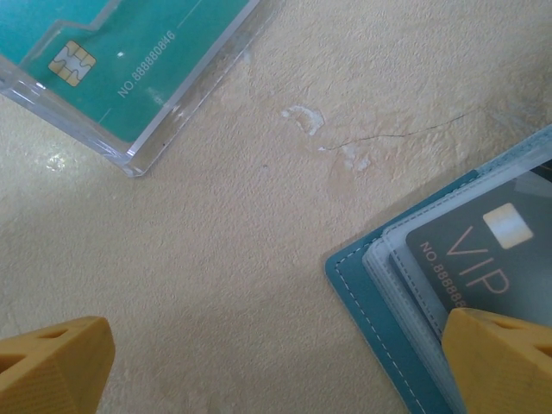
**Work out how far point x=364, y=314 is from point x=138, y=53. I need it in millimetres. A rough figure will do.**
110 mm.

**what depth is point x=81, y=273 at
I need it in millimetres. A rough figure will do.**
122 mm.

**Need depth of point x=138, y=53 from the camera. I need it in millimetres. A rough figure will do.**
109 mm.

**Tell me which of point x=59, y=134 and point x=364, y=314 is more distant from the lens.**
Point x=59, y=134.

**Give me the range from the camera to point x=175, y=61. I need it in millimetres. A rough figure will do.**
116 mm.

